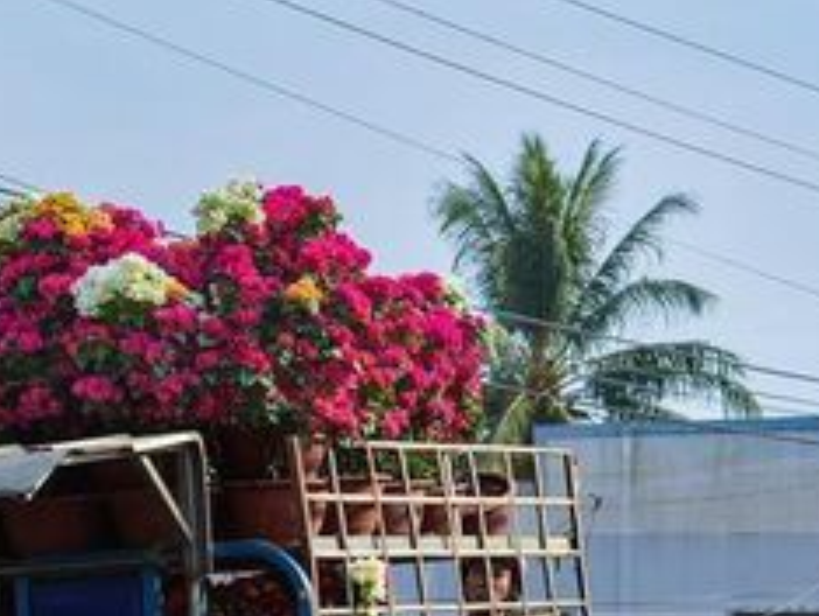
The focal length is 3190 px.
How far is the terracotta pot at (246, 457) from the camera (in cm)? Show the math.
Opposite edges: (215, 452), (286, 452)
Real size ~ 29.1 cm
Size in pixels = 286 - 215 = 71 px
Depth = focal length * real size / size in pixels = 3190 * 29.1 / 71 = 1307.5 cm
